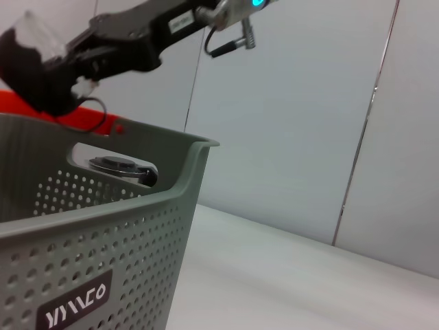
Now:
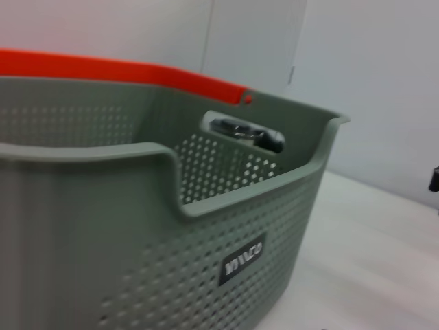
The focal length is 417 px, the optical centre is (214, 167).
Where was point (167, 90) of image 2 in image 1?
[27, 120]
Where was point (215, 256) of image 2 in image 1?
[24, 303]
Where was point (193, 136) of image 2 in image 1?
[59, 172]
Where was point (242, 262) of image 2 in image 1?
[74, 311]
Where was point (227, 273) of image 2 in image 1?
[49, 326]
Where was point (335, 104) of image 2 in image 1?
[230, 145]
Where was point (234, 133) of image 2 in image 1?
[118, 171]
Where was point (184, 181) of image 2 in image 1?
hidden
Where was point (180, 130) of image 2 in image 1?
[44, 165]
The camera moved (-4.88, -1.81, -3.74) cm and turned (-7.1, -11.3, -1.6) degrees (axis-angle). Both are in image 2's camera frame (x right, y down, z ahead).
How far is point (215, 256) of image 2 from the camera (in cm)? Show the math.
Match in image 1: (24, 303)
Lens distortion: small
With the camera's turn undone = (24, 303) rotated by (7.1, 11.3, 1.6) degrees = (118, 237)
Parallax in x = 118 - 215 = -97 px
Pixels from centre = 118 - 214 = -96 px
Depth = (focal length × move right - pixels from centre × move ahead) / parallax = (417 × (-4.88) - (-96) × (-3.74)) / (-97) = (-2034.96 - 359.04) / (-97) = -2394 / (-97) = 24.7 cm
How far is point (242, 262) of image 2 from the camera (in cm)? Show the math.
Match in image 1: (74, 311)
Lens distortion: small
With the camera's turn undone = (74, 311) rotated by (7.1, 11.3, 1.6) degrees = (161, 248)
Parallax in x = 161 - 242 = -81 px
Pixels from centre = 161 - 214 = -53 px
Depth = (focal length × move right - pixels from centre × move ahead) / parallax = (417 × (-4.88) - (-53) × (-3.74)) / (-81) = (-2034.96 - 198.22) / (-81) = -2233.18 / (-81) = 27.6 cm
